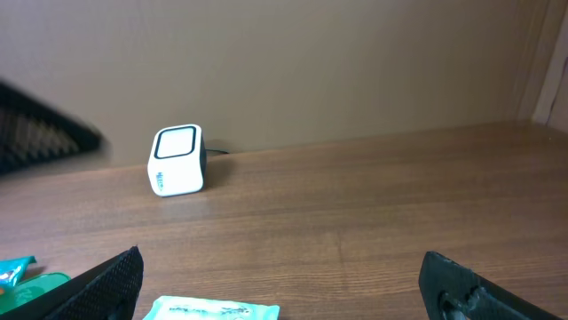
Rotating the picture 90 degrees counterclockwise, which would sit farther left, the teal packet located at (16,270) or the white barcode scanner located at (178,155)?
The white barcode scanner.
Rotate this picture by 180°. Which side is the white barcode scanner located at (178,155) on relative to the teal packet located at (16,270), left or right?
Left.
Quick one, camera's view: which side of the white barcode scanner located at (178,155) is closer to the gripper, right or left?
Right.
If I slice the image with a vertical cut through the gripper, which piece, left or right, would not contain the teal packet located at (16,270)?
Right.
